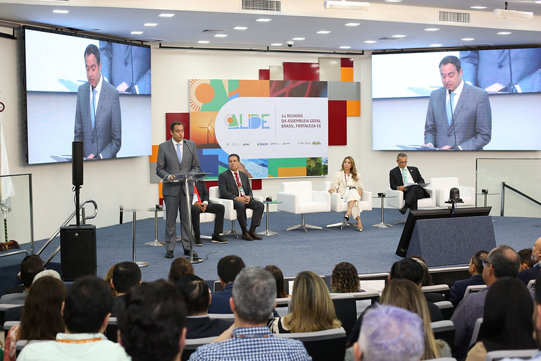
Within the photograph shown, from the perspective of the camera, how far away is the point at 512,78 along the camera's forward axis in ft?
39.5

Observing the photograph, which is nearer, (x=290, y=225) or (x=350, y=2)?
(x=350, y=2)

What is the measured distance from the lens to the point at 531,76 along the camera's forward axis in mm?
11992

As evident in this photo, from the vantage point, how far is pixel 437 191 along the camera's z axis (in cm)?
1092

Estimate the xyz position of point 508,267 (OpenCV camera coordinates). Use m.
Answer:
(1.49, 0.54, 3.86)

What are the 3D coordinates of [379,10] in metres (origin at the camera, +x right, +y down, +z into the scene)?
(1.67, -2.61, 9.42)

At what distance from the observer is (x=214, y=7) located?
8.45 m

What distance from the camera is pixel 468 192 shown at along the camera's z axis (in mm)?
10938

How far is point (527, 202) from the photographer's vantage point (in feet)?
35.2

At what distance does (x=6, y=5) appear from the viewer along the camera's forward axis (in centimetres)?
753

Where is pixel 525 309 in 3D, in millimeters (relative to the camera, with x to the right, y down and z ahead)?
(1064, 538, 2568)

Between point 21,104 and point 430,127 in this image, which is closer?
point 21,104

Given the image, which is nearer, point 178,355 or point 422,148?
point 178,355

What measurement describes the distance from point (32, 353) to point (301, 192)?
338 inches

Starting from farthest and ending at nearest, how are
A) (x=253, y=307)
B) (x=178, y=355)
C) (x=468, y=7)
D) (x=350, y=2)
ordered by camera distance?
(x=468, y=7) → (x=350, y=2) → (x=253, y=307) → (x=178, y=355)

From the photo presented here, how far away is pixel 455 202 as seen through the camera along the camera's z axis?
7652 millimetres

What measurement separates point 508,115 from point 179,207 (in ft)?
24.1

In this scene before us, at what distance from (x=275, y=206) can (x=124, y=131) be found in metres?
3.58

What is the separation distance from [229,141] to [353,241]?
3.83m

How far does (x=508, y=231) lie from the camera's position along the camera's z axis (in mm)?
9859

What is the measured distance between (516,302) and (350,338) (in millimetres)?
857

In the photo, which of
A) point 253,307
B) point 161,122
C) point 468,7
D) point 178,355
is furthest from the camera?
point 161,122

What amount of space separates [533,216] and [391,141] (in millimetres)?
3192
